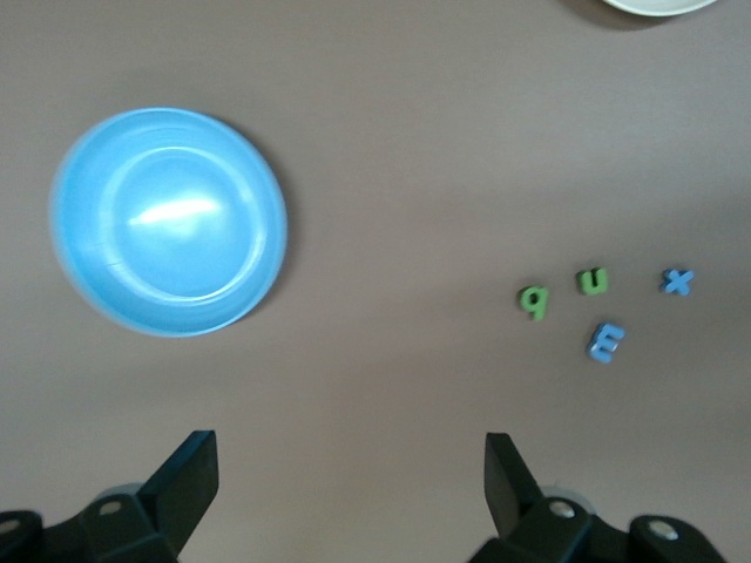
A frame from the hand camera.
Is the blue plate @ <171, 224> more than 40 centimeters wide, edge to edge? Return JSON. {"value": false}
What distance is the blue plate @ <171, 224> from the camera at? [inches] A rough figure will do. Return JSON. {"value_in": 16}
